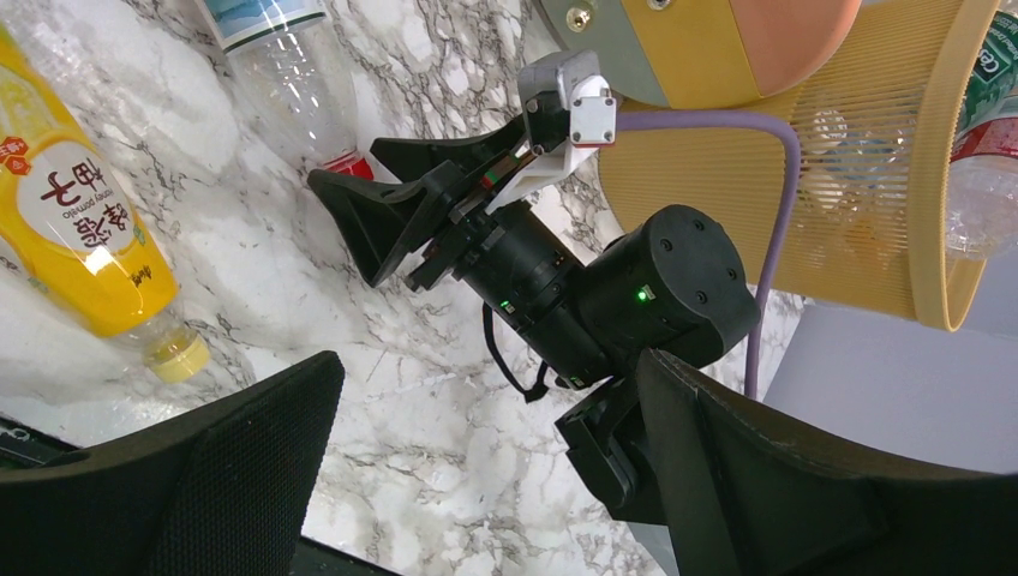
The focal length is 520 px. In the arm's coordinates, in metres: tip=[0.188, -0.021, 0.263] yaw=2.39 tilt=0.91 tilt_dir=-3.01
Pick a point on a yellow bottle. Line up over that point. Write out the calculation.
Yellow bottle: pixel (79, 249)
Going straight down, the gripper lands at: (252, 257)
Error right in the picture ≈ -0.088 m
Error up in the picture ≈ 0.019 m
Picture right, in the arm's axes = (cos(yaw), sin(yaw)) = (cos(2.39), sin(2.39)) = (-0.731, 0.683)
Picture up, in the arm's axes = (-sin(yaw), cos(yaw)) = (-0.683, -0.731)
Move = error right × picture right + error up × picture up = -0.088 × (-0.731, 0.683) + 0.019 × (-0.683, -0.731) = (0.051, -0.074) m
Target = tip + move = (0.188, -0.021) + (0.051, -0.074) = (0.239, -0.095) m
Length of the move = √(0.051² + (-0.074)²) = 0.090 m
Lined up before the move (within 0.02 m)? 0.090 ≥ 0.02, so no
